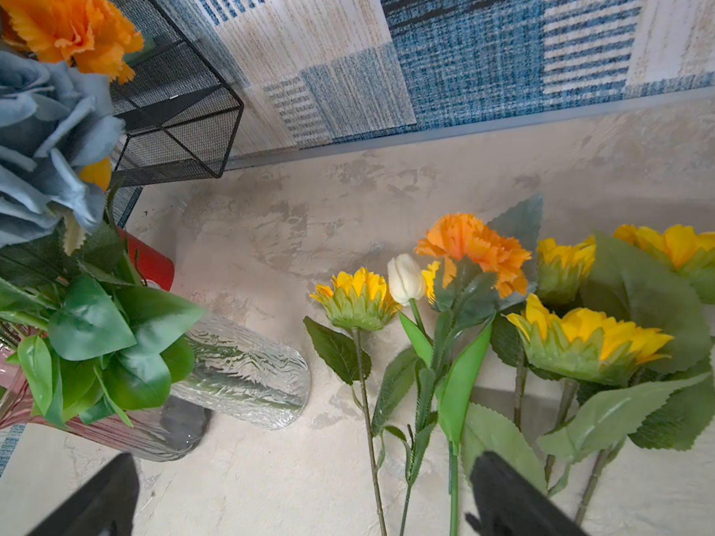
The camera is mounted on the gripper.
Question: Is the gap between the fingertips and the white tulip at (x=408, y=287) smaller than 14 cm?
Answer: No

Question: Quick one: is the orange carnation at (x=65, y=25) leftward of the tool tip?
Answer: Yes

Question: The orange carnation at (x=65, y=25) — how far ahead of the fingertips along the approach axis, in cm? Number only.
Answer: 15.1

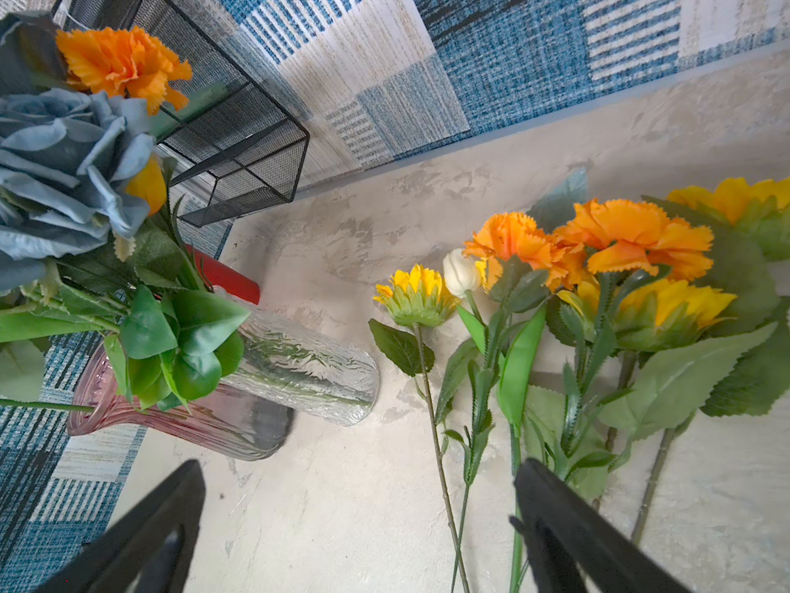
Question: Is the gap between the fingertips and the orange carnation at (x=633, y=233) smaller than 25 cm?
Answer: Yes

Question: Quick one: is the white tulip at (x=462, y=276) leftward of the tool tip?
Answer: No

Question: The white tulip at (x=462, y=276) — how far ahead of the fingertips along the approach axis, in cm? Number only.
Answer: 22.6

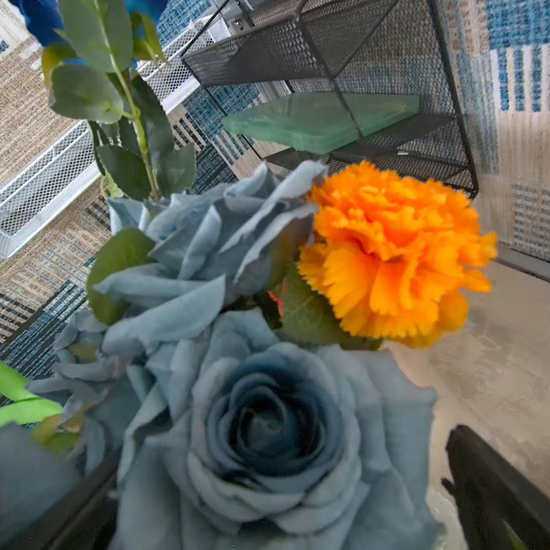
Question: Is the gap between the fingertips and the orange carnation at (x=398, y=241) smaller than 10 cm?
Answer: Yes

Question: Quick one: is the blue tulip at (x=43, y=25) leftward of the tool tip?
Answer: Yes

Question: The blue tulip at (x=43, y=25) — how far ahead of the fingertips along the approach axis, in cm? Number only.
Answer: 12.0

